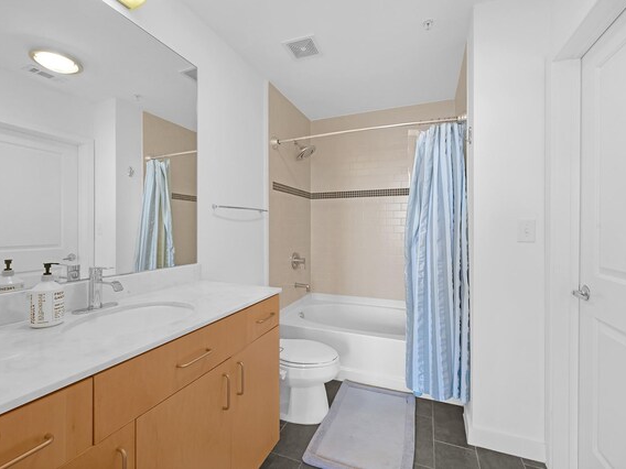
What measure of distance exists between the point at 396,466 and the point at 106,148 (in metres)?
2.00

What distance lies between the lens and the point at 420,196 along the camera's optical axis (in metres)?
2.01

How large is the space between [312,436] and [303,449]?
116 millimetres

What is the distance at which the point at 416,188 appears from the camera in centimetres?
202

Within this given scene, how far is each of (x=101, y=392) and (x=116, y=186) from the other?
3.03 ft

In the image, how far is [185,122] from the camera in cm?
164

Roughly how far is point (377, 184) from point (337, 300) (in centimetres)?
130

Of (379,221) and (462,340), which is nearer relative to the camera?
(462,340)

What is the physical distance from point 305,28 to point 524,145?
4.61 feet

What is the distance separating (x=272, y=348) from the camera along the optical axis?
1.42 metres

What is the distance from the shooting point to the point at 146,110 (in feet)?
4.78

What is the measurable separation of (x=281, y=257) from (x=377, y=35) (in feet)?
5.92

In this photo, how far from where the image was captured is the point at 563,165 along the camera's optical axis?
4.71 ft

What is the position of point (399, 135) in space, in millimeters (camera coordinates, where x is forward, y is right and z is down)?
(3046, 869, -995)

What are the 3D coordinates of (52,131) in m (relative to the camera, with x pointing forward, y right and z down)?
(1.07, -0.96, -0.38)

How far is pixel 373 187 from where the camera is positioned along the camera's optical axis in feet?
10.4

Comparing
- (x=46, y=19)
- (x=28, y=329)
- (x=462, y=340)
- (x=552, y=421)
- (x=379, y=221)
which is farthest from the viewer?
(x=379, y=221)

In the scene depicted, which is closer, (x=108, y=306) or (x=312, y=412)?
(x=108, y=306)

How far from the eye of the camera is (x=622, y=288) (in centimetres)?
114

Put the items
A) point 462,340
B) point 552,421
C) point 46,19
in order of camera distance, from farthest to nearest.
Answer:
1. point 462,340
2. point 552,421
3. point 46,19

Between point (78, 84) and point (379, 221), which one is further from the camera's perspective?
point (379, 221)

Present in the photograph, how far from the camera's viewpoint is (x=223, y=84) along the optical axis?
1.92 meters

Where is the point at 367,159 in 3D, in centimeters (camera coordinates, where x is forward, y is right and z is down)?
(320, 58, -80)
